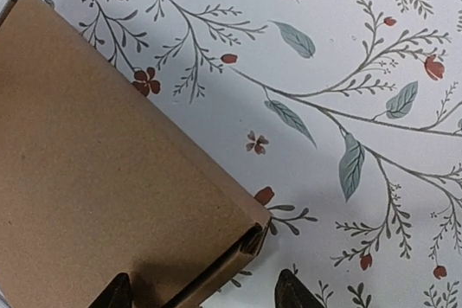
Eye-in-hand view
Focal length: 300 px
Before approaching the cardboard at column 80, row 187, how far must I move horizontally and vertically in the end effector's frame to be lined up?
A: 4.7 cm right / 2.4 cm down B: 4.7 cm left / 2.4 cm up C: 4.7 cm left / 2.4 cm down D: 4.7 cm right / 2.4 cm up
B: 4.7 cm left / 2.4 cm up
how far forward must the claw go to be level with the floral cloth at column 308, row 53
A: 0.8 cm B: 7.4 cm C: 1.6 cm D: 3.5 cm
B: 7.4 cm
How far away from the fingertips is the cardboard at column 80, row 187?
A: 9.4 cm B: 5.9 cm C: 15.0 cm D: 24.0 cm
B: 5.9 cm
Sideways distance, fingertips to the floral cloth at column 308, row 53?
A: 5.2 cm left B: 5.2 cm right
B: 5.2 cm right
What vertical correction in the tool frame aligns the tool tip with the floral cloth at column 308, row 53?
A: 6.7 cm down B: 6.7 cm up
B: 6.7 cm up
